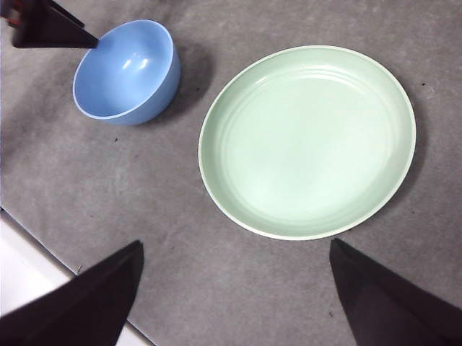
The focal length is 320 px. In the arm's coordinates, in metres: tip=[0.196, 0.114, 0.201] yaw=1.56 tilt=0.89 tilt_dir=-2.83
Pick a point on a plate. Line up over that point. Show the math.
Plate: at (307, 140)
Where the gripper would land: (314, 295)
Offset right in the picture ≈ 0.009 m, ignoring height (the point only appears left of the landing spot because of the viewpoint)
Offset up in the picture ≈ 0.143 m
Picture right, in the arm's axes = (cos(yaw), sin(yaw)) = (cos(1.56), sin(1.56)) = (0.011, 1.000)
Picture up, in the arm's axes = (-sin(yaw), cos(yaw)) = (-1.000, 0.011)
Move = offset right · picture right + offset up · picture up = 0.009 · (0.011, 1.000) + 0.143 · (-1.000, 0.011) = (-0.143, 0.011) m
Goal = tip + move = (0.196, 0.114) + (-0.143, 0.011) = (0.053, 0.125) m
Distance to move = √((-0.143)² + 0.011²) = 0.143 m
Lined up before moving (within 0.02 m)? 0.143 ≥ 0.02, so no
